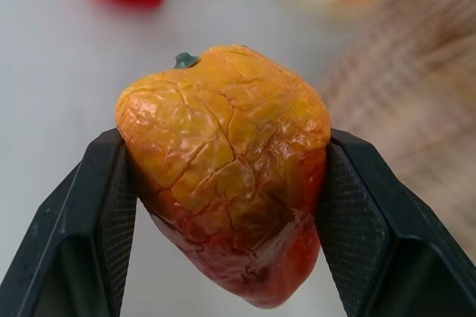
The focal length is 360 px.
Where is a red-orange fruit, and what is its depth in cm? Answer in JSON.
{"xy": [229, 163], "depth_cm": 7.4}
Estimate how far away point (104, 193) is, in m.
0.07
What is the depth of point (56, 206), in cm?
6.7
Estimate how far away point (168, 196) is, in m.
0.08
